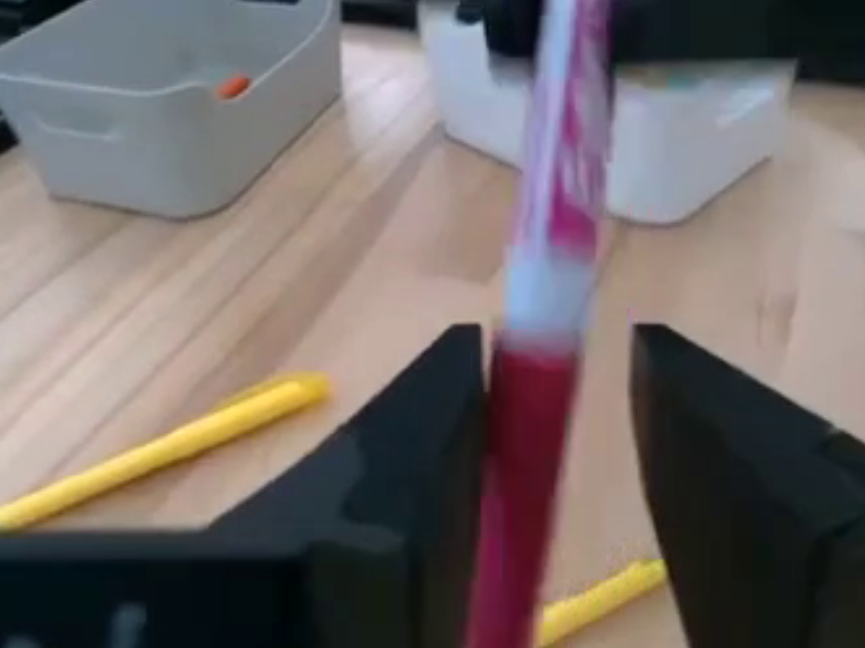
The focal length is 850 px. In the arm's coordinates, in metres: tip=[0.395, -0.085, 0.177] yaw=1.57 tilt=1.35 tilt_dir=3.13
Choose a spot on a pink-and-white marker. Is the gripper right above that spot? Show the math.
Pink-and-white marker: pixel (565, 192)
Where the gripper would land: (565, 370)
Error right in the picture ≈ -0.001 m
Error up in the picture ≈ 0.002 m
Picture right, in the arm's axes = (cos(yaw), sin(yaw)) = (cos(1.57), sin(1.57)) = (0.001, 1.000)
Picture up, in the arm's axes = (-sin(yaw), cos(yaw)) = (-1.000, 0.001)
Move = error right · picture right + error up · picture up = -0.001 · (0.001, 1.000) + 0.002 · (-1.000, 0.001) = (-0.002, -0.001) m
Goal = tip + move = (0.395, -0.085) + (-0.002, -0.001) = (0.393, -0.086) m
Length of the move = √((-0.002)² + (-0.001)²) = 0.002 m
Lined up (within 0.02 m)? 0.002 < 0.02, so yes
